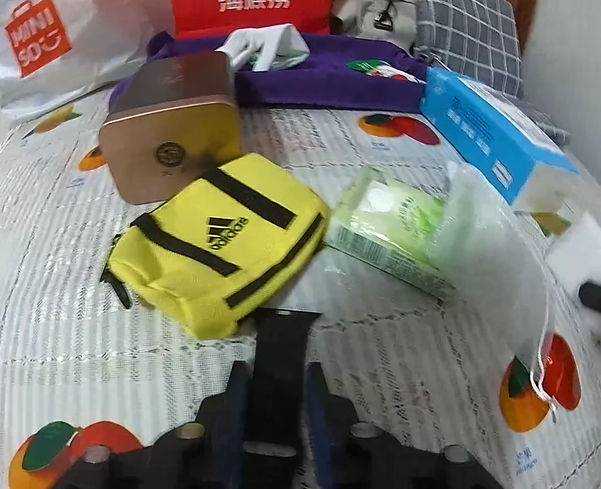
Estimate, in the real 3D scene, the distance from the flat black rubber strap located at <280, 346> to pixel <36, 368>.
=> 5 inches
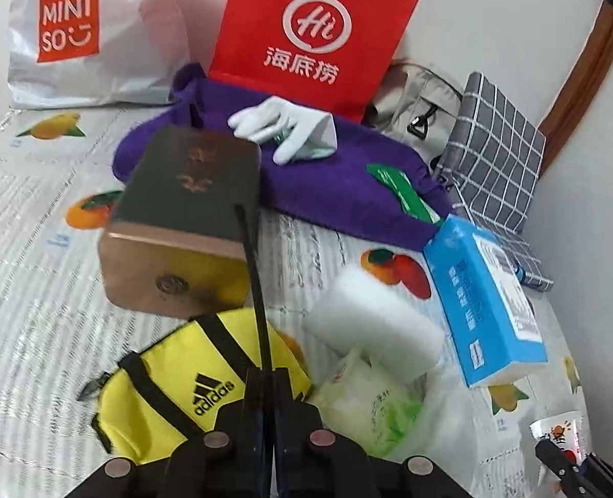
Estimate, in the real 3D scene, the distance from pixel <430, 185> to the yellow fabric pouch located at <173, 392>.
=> 15 inches
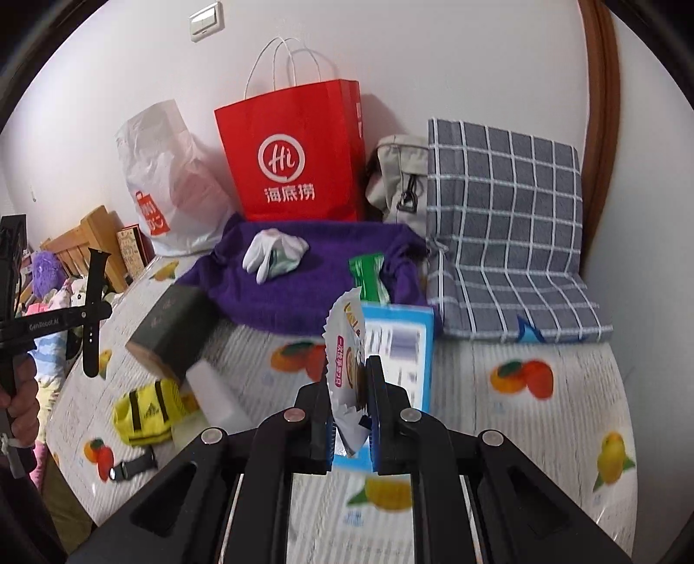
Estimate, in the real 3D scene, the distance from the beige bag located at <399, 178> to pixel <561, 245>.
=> 11 inches
